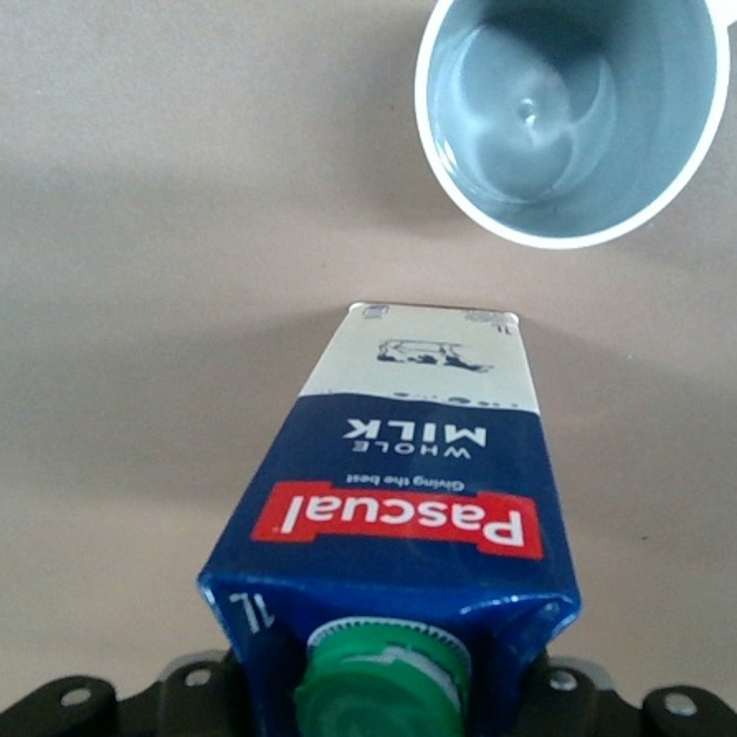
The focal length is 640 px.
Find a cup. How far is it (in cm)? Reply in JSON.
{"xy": [570, 114], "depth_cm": 25.4}
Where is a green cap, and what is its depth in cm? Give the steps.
Position in the image: (384, 694)
Endpoints: (296, 705), (466, 705)
Size in the image = 466 - 296 = 170 px
Physical size ~ 3.0 cm
Distance = focal length * physical size / size in the image = 640 * 3.0 / 170 = 11.3 cm
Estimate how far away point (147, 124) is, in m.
0.26
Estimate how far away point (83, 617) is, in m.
0.35
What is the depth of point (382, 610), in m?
0.11
